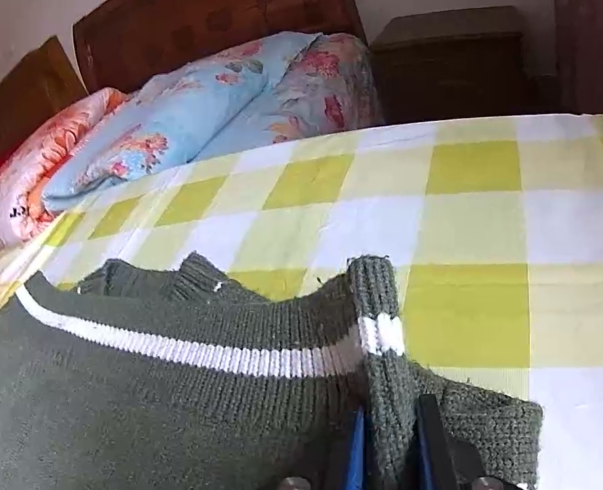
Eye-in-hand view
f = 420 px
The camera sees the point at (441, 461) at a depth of 8 cm.
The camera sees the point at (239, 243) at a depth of 27 cm.
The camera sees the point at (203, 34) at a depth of 158 cm.
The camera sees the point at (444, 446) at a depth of 8 cm.
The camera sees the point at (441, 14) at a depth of 127 cm.
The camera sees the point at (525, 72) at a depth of 107 cm.
